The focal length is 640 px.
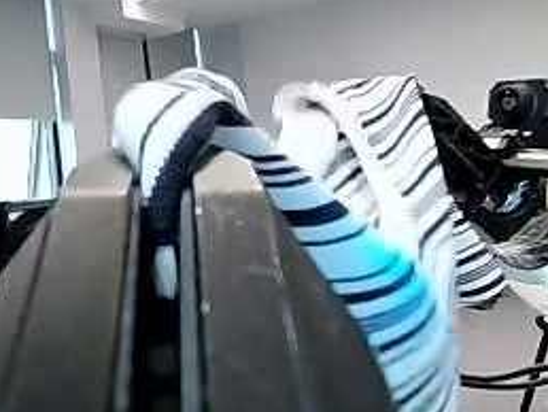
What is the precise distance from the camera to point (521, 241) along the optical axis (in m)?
0.462

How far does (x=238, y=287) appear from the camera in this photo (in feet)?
0.209

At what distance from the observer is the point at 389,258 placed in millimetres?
107

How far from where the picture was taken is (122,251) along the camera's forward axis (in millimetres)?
67

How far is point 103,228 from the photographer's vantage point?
0.227 feet

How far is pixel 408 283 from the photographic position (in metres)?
0.109

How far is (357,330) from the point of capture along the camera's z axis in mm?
64
